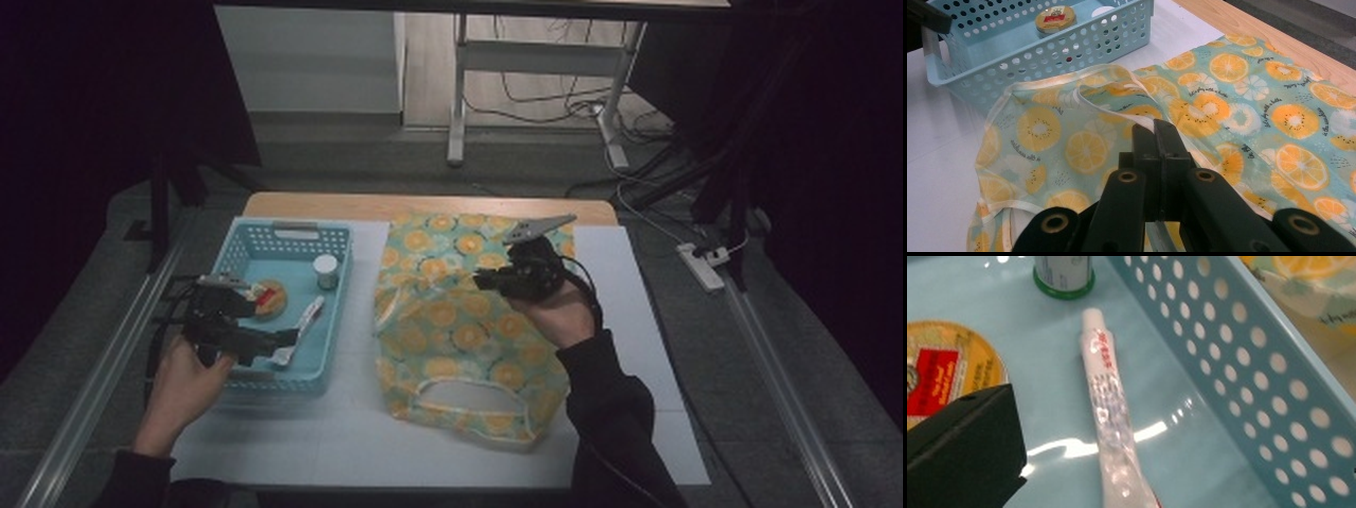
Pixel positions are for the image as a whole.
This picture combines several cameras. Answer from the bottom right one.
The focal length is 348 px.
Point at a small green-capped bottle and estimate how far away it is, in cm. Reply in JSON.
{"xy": [1064, 265], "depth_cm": 20.0}
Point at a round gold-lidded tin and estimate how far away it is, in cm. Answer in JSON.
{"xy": [916, 375], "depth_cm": 16.5}
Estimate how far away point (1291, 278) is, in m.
0.219
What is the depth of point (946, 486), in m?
0.061
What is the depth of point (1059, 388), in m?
0.201
